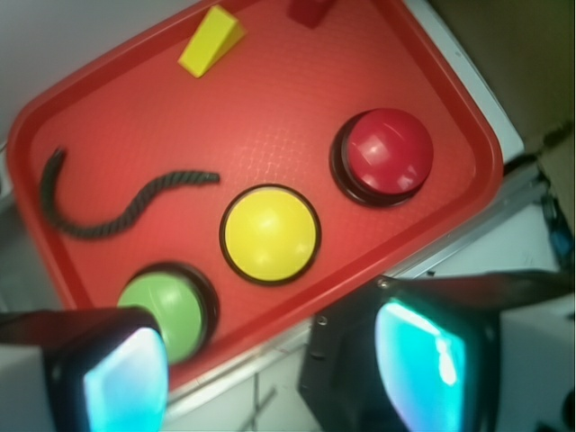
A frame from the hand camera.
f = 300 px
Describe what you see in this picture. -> A red tray holds three round domed buttons, a dark twisted cord and a couple of small blocks, with the gripper's fingers showing at the bottom of the view.
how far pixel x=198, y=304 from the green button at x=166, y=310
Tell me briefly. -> ~2.4 centimetres
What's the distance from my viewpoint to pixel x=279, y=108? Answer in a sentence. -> I'd say 27.3 centimetres.
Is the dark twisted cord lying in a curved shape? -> Yes, it curves in an S-like shape.
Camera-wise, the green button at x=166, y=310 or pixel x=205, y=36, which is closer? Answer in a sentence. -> The nearer one is the green button at x=166, y=310.
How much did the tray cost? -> I can't tell the tray's price from this photo.
